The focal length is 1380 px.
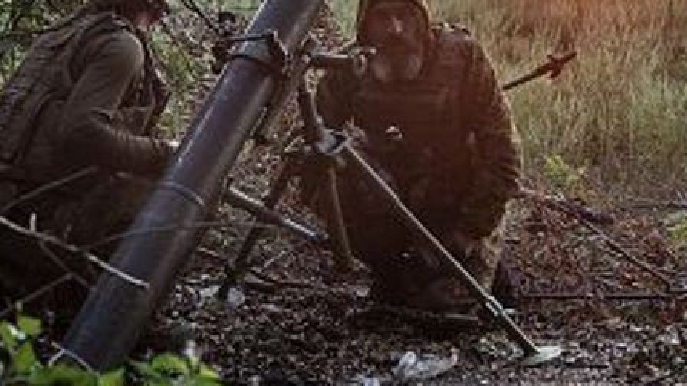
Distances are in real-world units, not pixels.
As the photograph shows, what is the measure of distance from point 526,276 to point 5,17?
102 inches

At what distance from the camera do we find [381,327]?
221 inches

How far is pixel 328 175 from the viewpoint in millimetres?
4744

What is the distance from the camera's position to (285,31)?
4.23 m

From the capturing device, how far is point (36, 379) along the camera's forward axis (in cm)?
228

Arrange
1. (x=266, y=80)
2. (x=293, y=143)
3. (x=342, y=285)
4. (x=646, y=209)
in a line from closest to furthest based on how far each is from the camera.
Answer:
(x=266, y=80) < (x=293, y=143) < (x=342, y=285) < (x=646, y=209)

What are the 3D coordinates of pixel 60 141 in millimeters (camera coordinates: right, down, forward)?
(-927, -167, 4460)

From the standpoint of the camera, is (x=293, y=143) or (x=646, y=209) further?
(x=646, y=209)

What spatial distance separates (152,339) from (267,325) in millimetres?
689

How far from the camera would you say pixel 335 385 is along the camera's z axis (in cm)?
486

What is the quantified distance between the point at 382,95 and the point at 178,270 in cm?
231

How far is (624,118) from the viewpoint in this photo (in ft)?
29.5

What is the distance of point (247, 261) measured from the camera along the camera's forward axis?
17.8 feet

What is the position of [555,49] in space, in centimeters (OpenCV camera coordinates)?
(170, -115, 1114)

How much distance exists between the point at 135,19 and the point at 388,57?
1478mm

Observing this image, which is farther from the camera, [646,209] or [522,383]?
[646,209]

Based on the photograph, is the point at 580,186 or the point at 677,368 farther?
the point at 580,186

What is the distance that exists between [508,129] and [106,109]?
2019 mm

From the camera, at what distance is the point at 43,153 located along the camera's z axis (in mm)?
4513

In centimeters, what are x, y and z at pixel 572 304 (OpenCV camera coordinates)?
(95, 46, 584)

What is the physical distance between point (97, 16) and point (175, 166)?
0.94 metres

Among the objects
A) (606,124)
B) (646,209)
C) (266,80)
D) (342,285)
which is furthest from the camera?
(606,124)

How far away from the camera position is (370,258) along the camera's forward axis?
19.4ft
